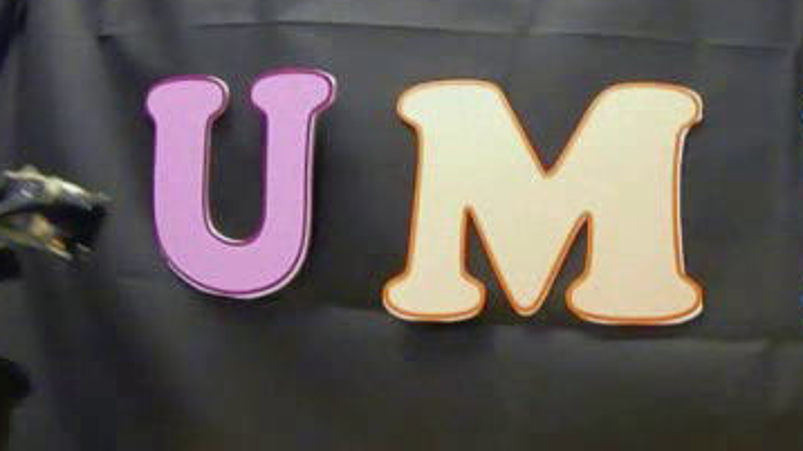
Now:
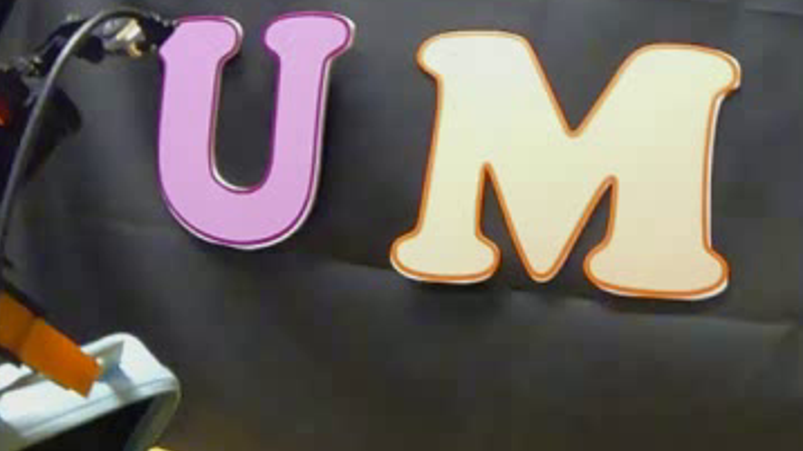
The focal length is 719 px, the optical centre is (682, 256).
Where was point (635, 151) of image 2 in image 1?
[607, 187]
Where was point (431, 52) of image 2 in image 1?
[410, 103]
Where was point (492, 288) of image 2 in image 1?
[480, 324]
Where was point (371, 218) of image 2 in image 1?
[362, 263]
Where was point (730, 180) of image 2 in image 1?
[698, 209]
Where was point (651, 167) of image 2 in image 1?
[623, 201]
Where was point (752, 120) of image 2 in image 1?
[716, 150]
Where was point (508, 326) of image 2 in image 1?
[498, 359]
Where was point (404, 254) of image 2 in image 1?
[396, 296]
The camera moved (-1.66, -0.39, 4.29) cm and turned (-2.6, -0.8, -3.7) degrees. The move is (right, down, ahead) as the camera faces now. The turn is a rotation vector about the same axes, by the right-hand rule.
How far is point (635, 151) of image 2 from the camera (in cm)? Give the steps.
Match in image 1: (607, 187)
Lens distortion: too large to triangulate
Depth ~ 77.0 cm
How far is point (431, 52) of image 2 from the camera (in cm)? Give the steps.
Match in image 1: (410, 103)
Lens distortion: too large to triangulate
Depth ~ 76.1 cm
